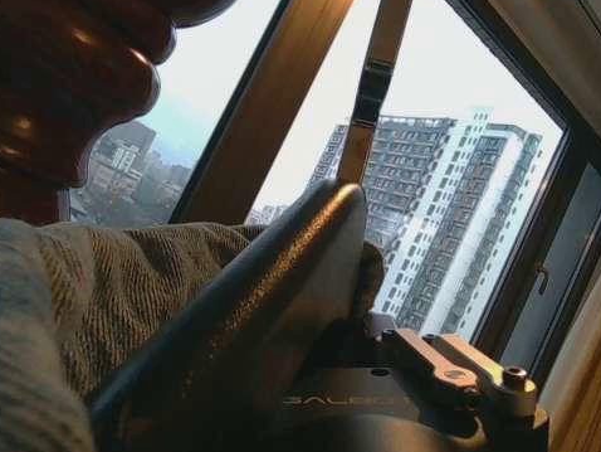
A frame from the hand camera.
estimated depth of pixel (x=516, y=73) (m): 1.7
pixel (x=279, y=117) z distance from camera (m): 1.2
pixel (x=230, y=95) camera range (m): 1.2
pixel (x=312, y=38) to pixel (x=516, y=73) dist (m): 0.9
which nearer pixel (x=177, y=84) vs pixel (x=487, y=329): pixel (x=177, y=84)
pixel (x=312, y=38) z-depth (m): 1.2
